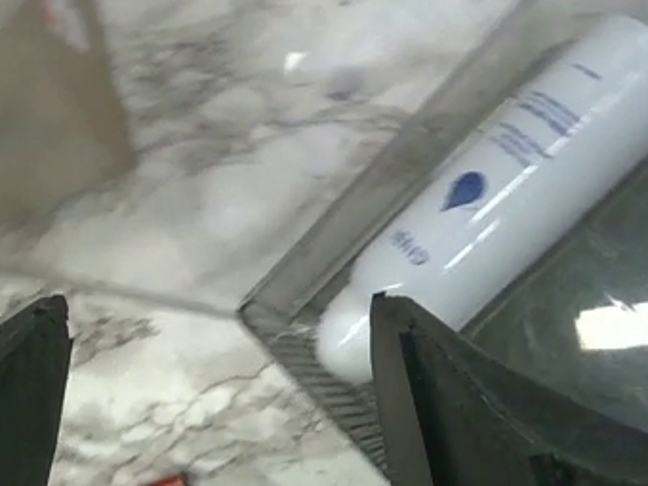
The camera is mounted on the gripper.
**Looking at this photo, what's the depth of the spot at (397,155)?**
That's 0.424m.

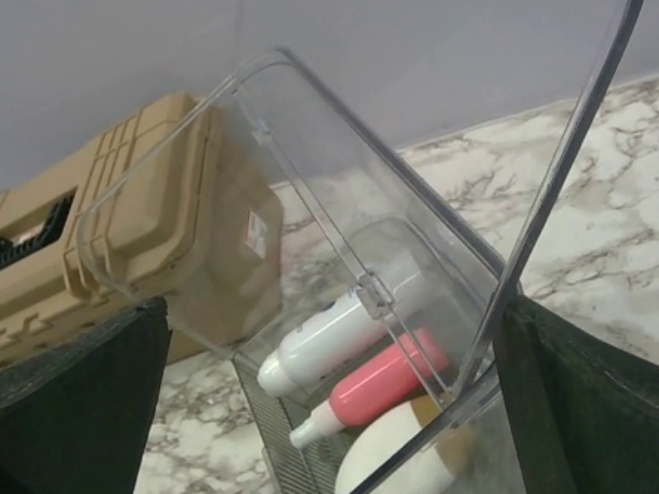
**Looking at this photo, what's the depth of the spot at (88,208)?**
That's 0.587m.

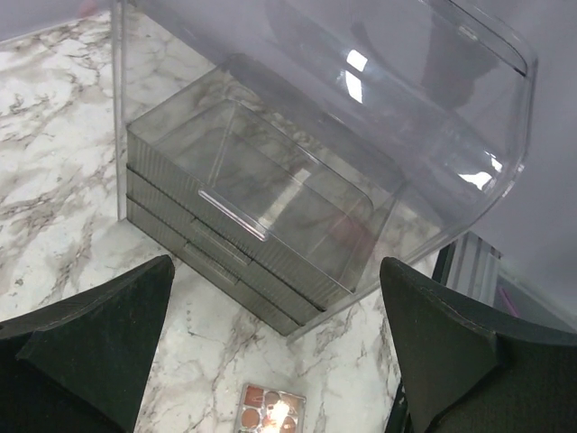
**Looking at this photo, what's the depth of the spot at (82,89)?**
That's 0.500m.

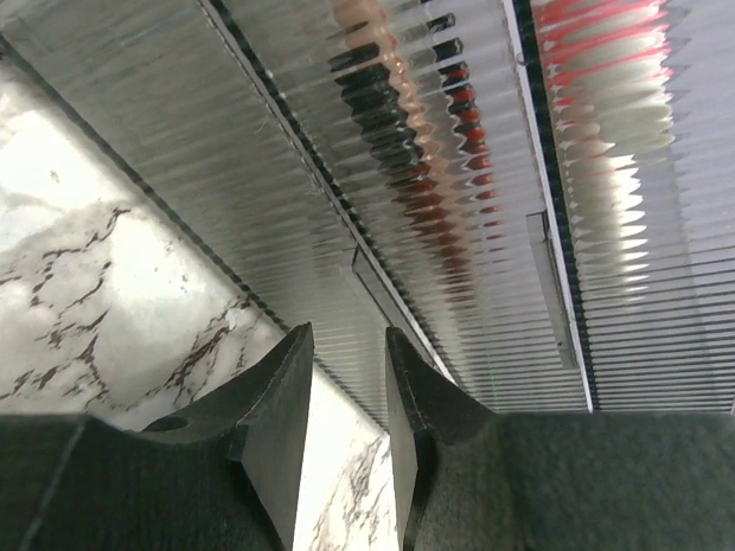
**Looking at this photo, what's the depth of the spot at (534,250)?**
That's 0.132m.

